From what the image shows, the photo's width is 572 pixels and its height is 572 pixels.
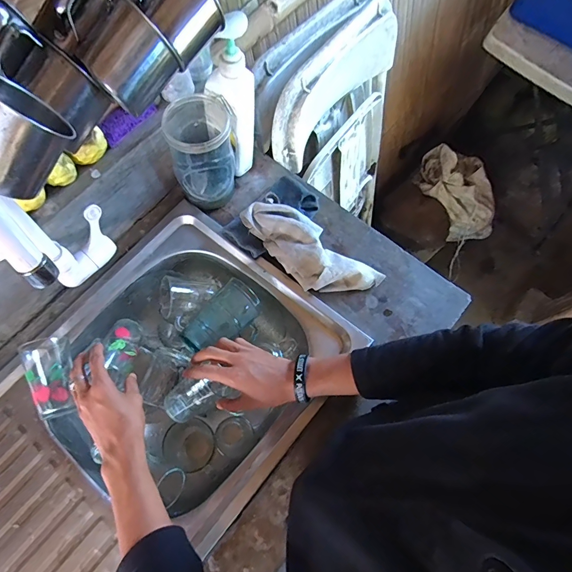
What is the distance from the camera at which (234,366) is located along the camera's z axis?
0.480 m

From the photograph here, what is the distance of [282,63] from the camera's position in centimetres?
73.9

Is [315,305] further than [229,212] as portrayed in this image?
No

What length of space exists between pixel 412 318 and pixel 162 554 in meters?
0.462

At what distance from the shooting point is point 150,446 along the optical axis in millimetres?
532

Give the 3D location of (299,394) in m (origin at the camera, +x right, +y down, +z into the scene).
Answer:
(0.017, 0.142, 0.471)

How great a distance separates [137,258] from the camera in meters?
0.610

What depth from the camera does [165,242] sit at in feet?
2.054

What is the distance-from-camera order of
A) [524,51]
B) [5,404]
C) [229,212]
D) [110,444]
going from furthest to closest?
[524,51]
[229,212]
[5,404]
[110,444]

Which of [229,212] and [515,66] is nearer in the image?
[229,212]

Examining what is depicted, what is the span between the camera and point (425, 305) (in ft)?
1.979

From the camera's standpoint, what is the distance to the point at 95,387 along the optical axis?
445 mm

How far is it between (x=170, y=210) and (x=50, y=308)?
0.256 m

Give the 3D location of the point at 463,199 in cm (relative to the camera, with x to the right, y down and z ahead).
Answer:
(67.1, -32.1, 149.6)

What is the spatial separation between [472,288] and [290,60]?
1.315 m

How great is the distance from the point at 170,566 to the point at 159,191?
1.823 ft

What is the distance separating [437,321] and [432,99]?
1.352 metres

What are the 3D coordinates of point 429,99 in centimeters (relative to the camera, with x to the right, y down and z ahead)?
(56.6, -73.8, 159.6)

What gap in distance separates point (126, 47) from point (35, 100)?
8.2 centimetres

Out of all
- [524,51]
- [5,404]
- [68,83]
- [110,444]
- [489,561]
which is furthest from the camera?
[524,51]

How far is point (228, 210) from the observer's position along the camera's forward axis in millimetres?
660

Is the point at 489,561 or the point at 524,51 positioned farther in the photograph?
the point at 524,51

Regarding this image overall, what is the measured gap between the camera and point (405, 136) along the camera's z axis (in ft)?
4.615
